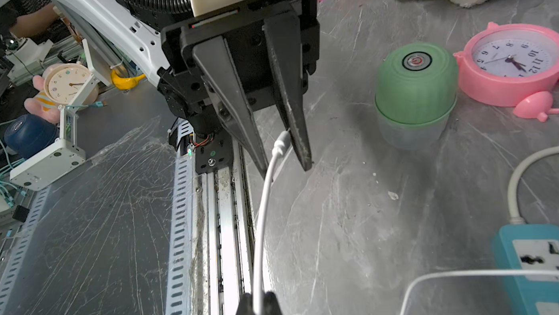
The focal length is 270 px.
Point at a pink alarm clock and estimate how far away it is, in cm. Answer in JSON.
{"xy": [516, 59], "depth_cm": 35.0}
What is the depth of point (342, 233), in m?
0.347
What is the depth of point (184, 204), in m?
0.463
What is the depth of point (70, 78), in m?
0.801
